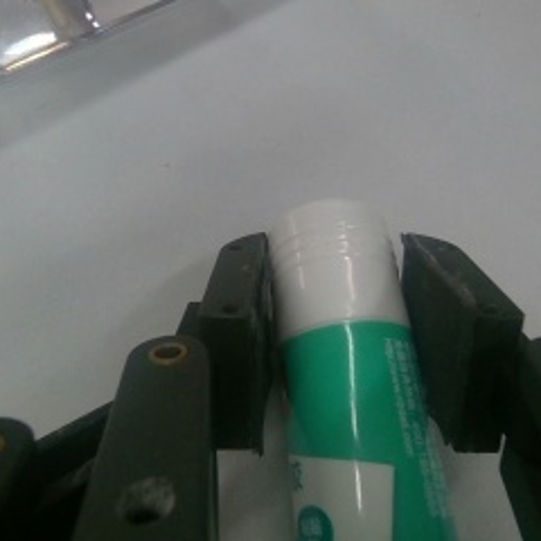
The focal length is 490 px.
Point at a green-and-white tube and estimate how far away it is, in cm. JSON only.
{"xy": [364, 458], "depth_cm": 7.1}
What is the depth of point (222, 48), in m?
0.15
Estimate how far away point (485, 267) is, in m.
0.12
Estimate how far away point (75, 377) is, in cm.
10.3
